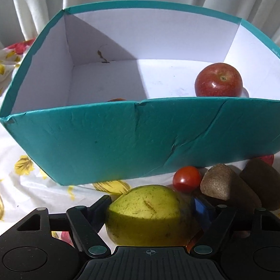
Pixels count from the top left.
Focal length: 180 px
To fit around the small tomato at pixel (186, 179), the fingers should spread 3 cm.
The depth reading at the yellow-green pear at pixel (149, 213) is 10 cm.
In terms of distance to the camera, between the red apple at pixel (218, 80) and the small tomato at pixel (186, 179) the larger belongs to the red apple.
